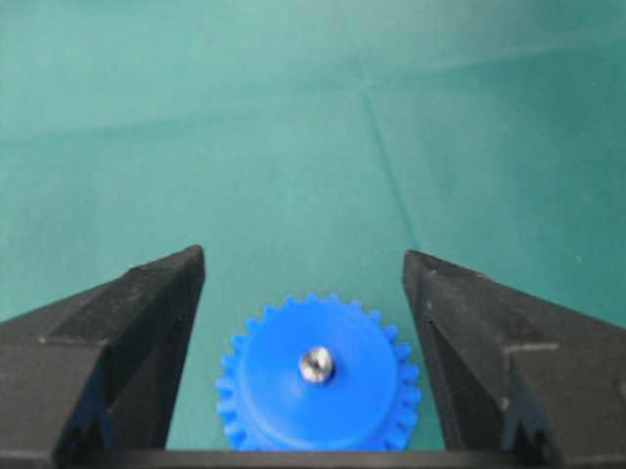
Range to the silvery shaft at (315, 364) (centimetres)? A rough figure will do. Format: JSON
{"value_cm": 23}

